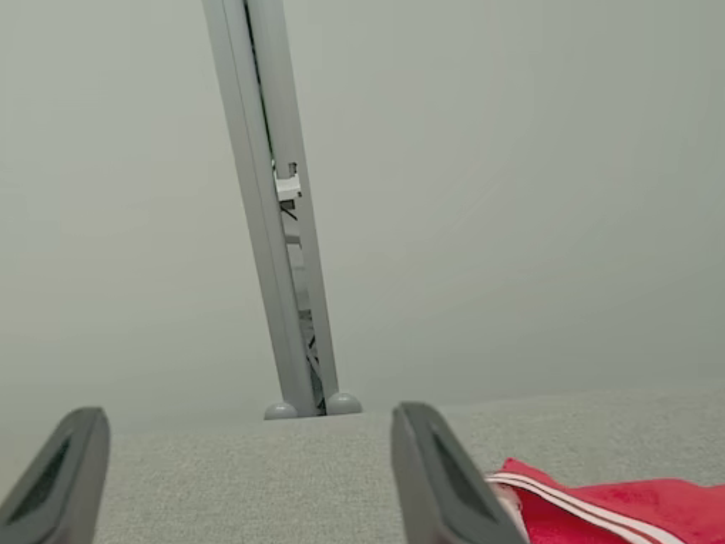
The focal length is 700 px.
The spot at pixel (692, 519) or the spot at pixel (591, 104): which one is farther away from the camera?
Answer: The spot at pixel (591, 104).
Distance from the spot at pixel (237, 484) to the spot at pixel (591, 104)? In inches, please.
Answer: 19.1 inches.
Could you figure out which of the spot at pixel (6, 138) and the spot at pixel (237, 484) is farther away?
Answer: The spot at pixel (6, 138).
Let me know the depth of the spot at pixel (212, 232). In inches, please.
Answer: 28.2 inches.
